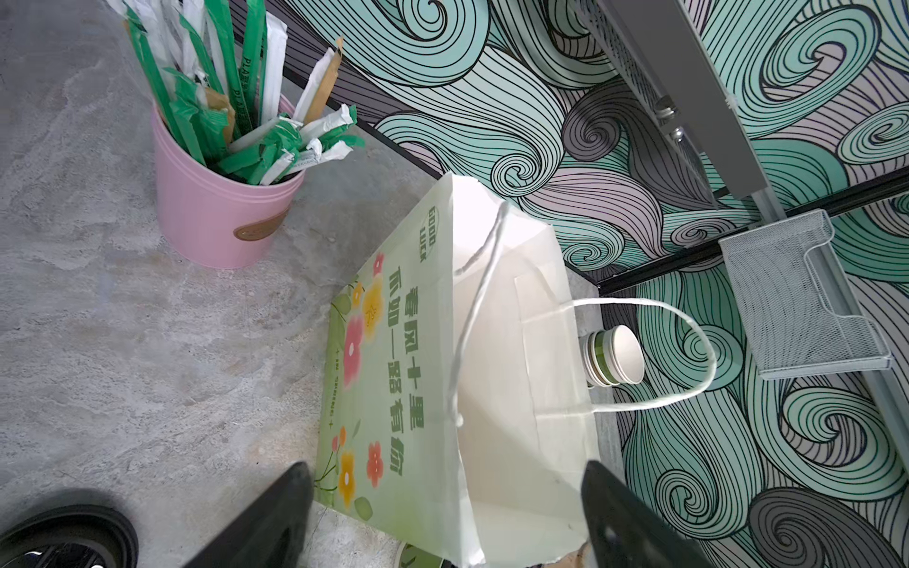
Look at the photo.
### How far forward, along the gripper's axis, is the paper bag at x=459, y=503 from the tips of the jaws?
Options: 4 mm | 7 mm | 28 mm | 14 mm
28 mm

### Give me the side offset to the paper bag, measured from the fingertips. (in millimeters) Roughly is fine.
7 mm right

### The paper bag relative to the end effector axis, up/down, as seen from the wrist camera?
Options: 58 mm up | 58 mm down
58 mm down

